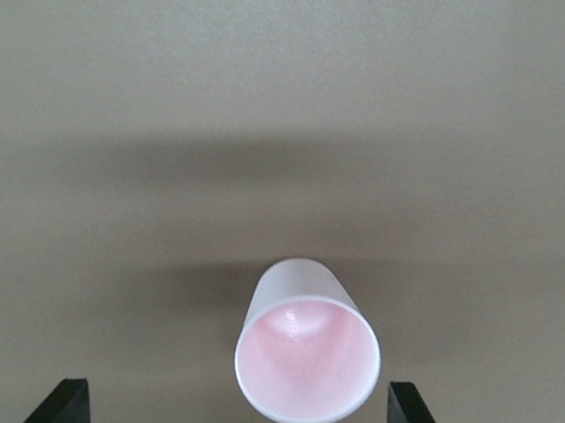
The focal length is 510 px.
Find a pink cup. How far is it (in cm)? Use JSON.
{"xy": [316, 336], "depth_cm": 33.0}
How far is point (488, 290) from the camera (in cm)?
33.9
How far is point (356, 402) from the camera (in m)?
0.269
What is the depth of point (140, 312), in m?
0.335
